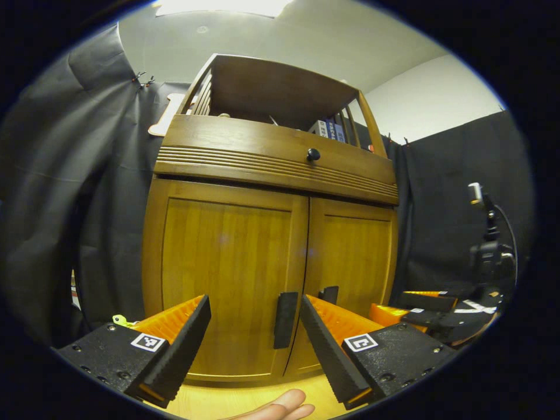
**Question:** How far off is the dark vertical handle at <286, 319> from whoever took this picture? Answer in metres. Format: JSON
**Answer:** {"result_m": 0.246}

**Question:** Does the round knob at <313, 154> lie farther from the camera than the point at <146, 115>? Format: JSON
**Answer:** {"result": false}

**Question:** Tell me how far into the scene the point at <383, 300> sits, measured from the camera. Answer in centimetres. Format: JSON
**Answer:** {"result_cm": 36.7}

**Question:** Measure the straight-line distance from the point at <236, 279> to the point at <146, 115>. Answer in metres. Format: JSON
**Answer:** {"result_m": 0.873}

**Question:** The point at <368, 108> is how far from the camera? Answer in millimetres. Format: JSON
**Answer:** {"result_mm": 532}

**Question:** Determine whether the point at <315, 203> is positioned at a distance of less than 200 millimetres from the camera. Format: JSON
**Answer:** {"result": false}

